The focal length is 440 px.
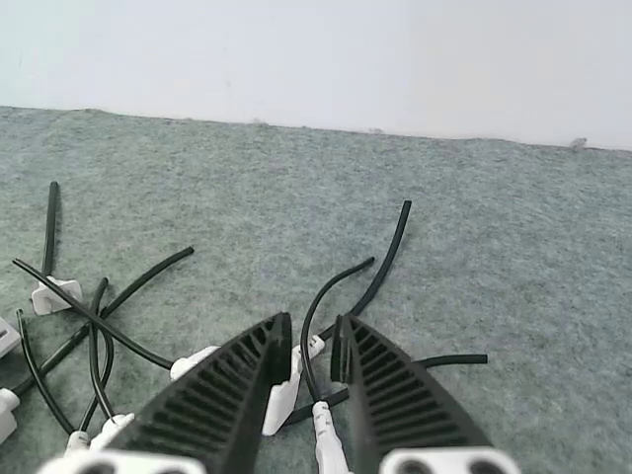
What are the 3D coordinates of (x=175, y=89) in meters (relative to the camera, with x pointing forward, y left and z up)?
(0.452, 0.152, 0.150)

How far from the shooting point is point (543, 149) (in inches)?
15.98

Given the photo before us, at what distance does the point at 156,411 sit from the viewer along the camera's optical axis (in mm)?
85

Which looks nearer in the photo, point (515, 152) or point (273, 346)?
point (273, 346)

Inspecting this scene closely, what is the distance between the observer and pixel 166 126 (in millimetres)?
417

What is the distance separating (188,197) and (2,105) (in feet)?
1.048

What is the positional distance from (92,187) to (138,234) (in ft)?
0.250

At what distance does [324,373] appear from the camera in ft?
0.745

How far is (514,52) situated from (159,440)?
1.364 feet

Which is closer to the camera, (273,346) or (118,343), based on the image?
(273,346)

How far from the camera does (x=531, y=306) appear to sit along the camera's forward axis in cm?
26.6

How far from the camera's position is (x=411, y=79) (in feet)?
1.357

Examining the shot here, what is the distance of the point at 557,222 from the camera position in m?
0.327

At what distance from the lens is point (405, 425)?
0.086 metres

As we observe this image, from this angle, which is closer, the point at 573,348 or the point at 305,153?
the point at 573,348

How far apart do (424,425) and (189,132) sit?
37.9 cm

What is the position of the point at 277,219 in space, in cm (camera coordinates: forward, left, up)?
(31.9, 3.4, 1.3)

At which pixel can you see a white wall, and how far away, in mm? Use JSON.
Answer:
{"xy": [316, 50], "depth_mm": 410}
